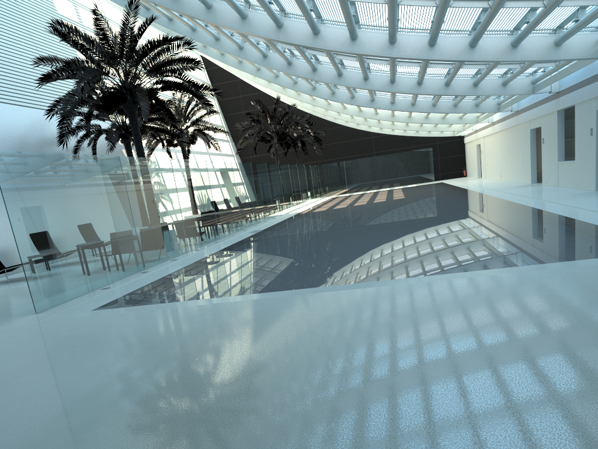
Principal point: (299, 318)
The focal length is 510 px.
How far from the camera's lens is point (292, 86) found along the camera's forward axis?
80.6 feet

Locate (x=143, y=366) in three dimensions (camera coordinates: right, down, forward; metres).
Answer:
(-1.51, 0.46, 4.95)

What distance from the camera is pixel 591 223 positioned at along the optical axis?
971cm

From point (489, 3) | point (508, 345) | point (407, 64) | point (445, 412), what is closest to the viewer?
point (445, 412)

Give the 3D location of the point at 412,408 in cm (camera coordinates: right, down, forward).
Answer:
(73, 57, 327)

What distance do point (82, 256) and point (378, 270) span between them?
5.78m

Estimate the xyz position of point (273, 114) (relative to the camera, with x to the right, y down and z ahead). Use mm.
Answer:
(-1563, -12564, 31319)

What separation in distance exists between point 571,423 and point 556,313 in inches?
85.6

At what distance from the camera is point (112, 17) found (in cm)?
2872

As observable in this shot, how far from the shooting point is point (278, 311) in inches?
248

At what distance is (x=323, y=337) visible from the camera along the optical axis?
197 inches

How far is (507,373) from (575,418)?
0.74m

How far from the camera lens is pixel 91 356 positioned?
5.54 meters

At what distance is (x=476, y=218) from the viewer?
13.1 m

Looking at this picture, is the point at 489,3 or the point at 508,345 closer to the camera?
the point at 508,345

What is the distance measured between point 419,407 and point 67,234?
330 inches

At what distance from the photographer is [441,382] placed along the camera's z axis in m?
3.60

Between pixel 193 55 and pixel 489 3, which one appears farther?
pixel 193 55

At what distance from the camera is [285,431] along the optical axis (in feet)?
10.6

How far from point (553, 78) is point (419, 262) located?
1105 centimetres

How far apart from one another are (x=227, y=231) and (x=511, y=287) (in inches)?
548

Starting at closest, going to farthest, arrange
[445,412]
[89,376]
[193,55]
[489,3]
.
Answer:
[445,412]
[89,376]
[489,3]
[193,55]

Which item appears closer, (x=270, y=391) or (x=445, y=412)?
(x=445, y=412)
